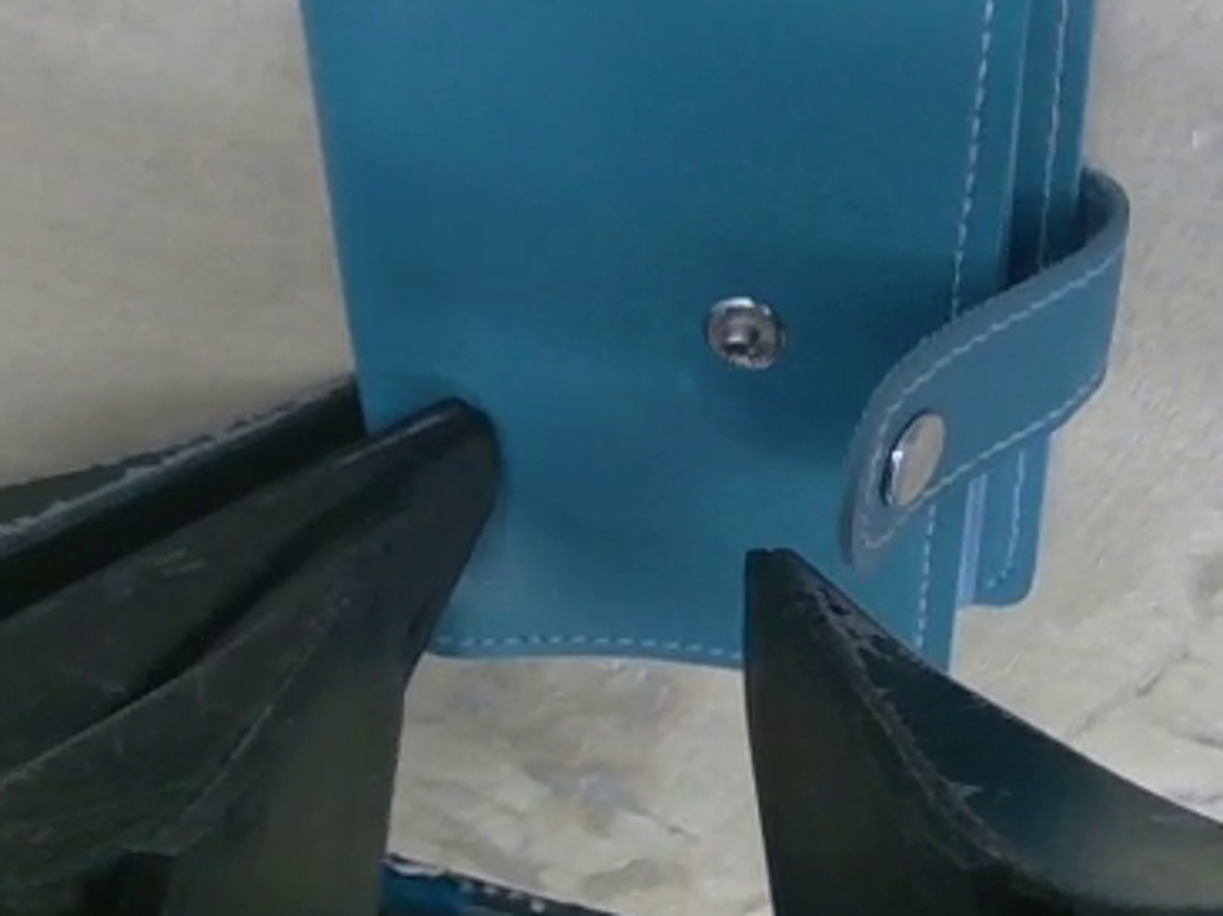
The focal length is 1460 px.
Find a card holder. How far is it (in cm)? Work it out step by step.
Location: (726, 218)
Edge pixels: (339, 252), (1123, 211)
Span in the image = sqrt((1123 - 339)^2 + (252 - 211)^2) = 785 px
Physical span: about 8.7 cm
Depth = focal length * physical span / span in the image = 1460 * 8.7 / 785 = 16.2 cm
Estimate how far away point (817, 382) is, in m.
0.16
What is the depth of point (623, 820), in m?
0.23
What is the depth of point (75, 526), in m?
0.16
